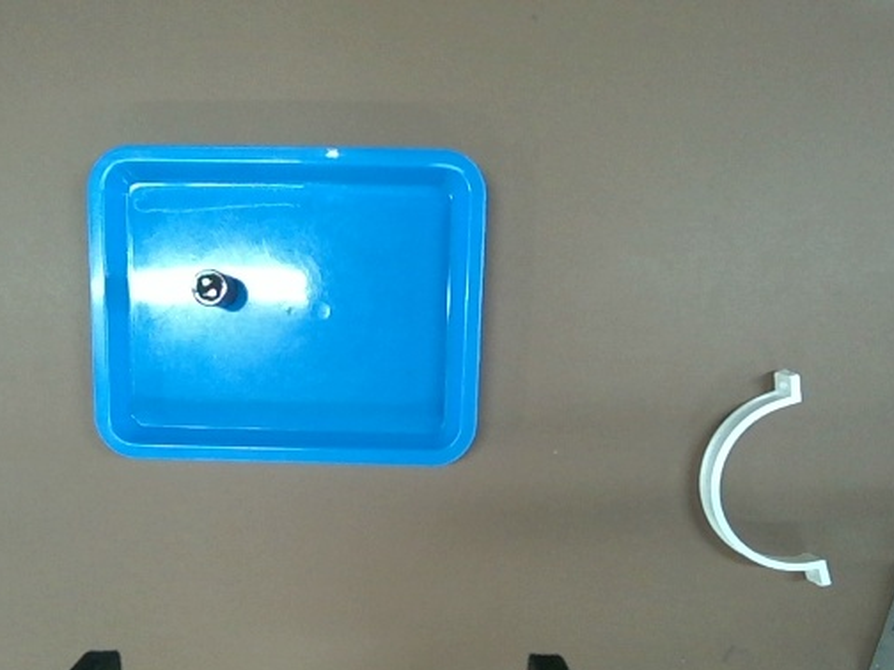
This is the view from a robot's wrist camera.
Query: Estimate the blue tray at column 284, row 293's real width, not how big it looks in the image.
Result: 13.1 in
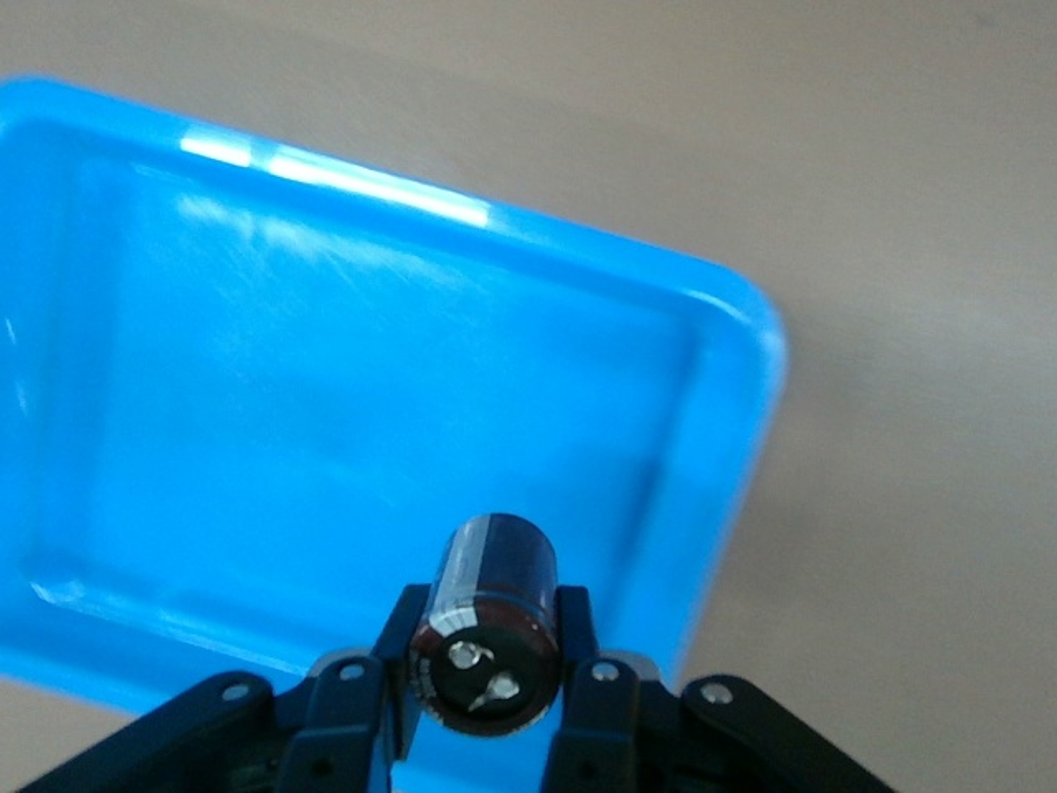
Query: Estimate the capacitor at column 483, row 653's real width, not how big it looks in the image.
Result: 1.0 in
